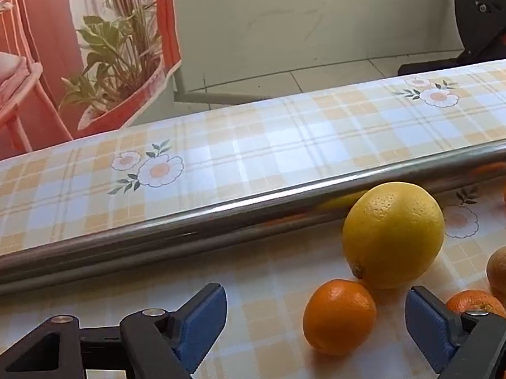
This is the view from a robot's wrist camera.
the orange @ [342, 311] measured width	1.4 inches
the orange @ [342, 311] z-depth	7.7 inches
